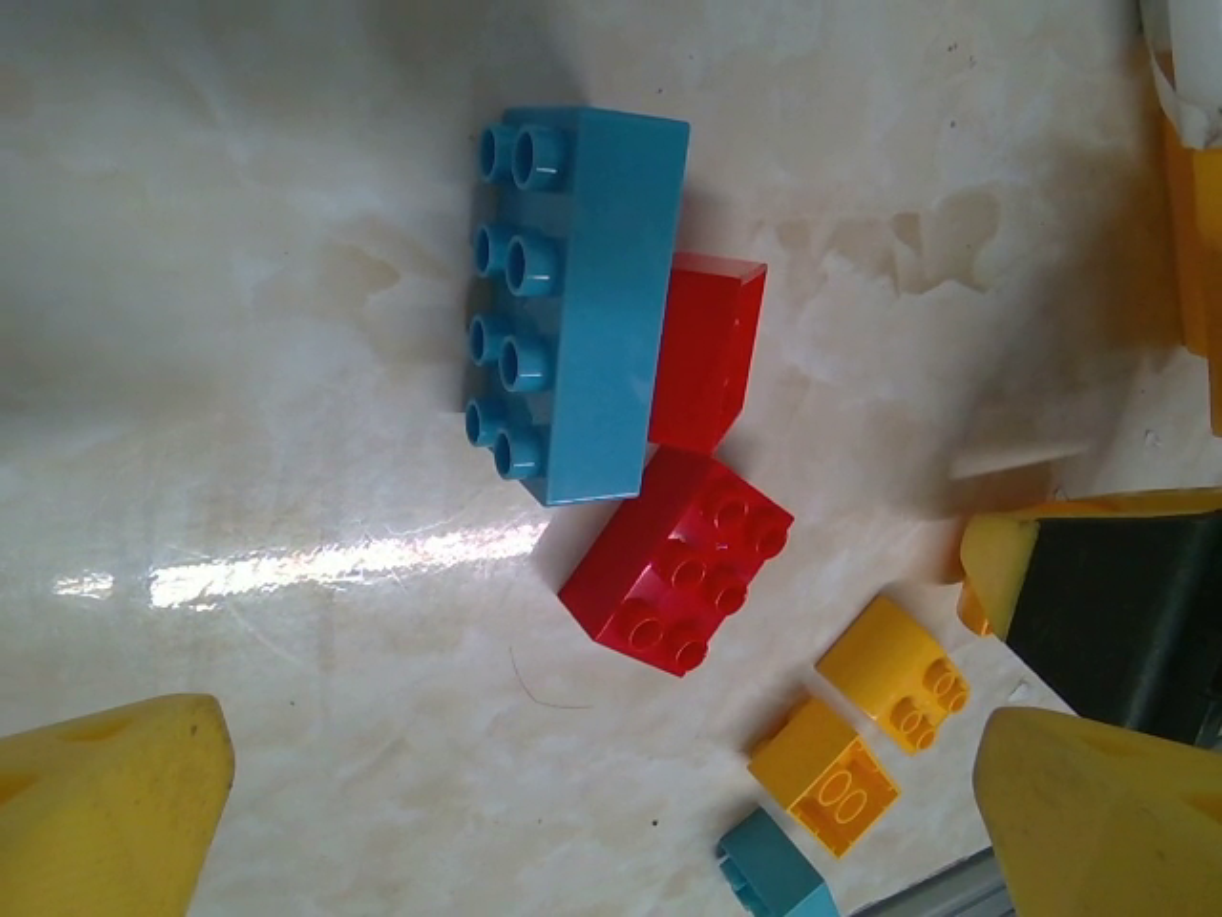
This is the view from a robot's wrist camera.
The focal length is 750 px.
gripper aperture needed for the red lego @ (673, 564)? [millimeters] 36 mm
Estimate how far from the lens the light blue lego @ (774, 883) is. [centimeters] 23.6 cm
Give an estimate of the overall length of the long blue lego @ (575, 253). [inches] 2.5 in
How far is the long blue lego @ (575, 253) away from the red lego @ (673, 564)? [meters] 0.075 m
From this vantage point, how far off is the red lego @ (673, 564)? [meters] 0.162 m
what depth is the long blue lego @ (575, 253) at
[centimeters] 11.4 cm
